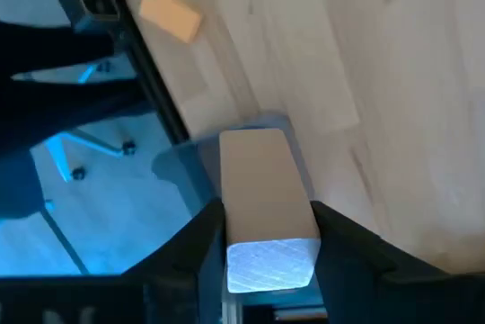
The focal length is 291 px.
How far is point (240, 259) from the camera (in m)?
0.087
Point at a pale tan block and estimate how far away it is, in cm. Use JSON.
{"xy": [263, 193], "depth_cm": 9.9}
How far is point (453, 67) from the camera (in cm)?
25.3
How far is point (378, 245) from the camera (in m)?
0.068
